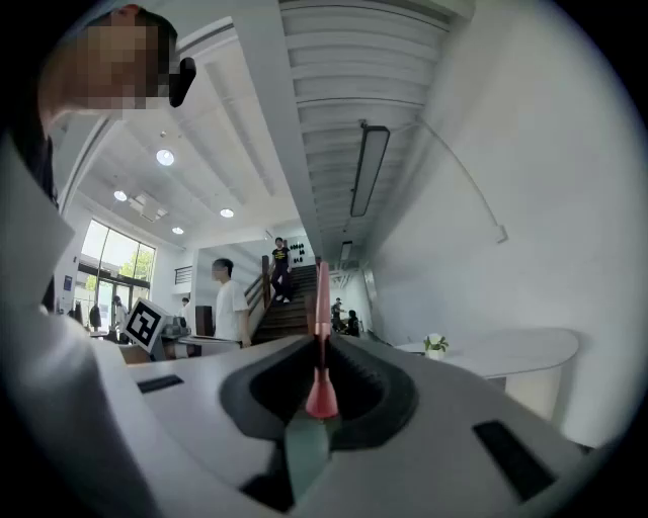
> From this vantage point, how far off is the surface at (373,256)? A rough figure will do.
12 feet.
> How far away from the viewer does the surface at (318,186) sit? A rough figure will do.
6 feet.
> Find the distance between the surface at (366,234) and the camera. A rough figure will do.
12 feet.
> What's the z-distance of the surface at (345,197) from the camera? A rough figure will do.
7 feet.
> The thin red strip at (320,305) vs the surface at (349,153): is the first one farther from the camera?
No.
> Next, the distance between the thin red strip at (320,305) and the surface at (355,221). A rough figure will do.
10 feet.
> How far into the scene is the surface at (355,221), counting from the camera? A rough figure will do.
10 feet.
> Calculate the distance from the surface at (345,197) to the surface at (366,234). A rough figure will do.
5 feet.
